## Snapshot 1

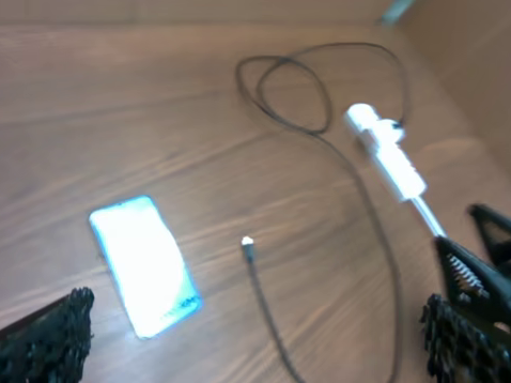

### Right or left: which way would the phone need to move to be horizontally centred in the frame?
Right.

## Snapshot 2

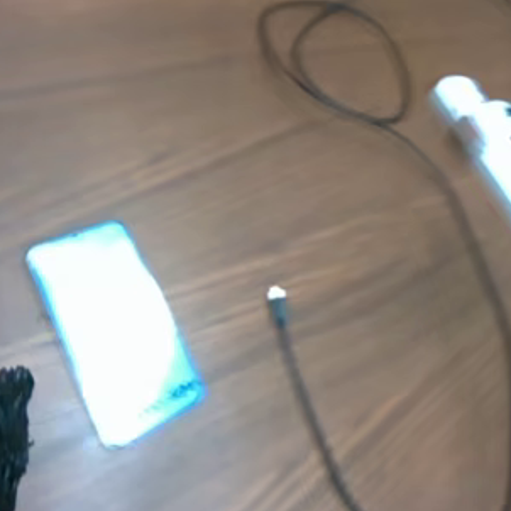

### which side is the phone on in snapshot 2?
Left.

